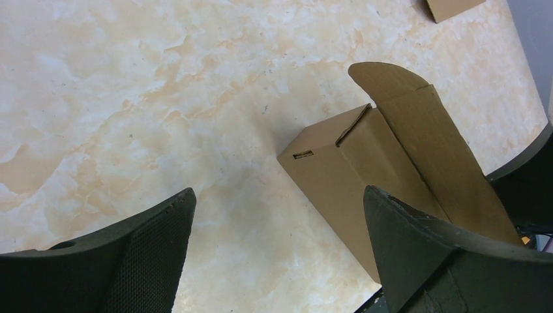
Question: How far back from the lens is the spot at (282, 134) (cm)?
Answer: 28.1

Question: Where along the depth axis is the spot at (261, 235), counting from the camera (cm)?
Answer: 25.8

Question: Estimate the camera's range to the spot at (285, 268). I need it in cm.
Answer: 26.5

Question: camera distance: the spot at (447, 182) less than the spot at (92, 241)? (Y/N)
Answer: N

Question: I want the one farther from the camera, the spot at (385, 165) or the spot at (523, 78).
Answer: spot at (523, 78)

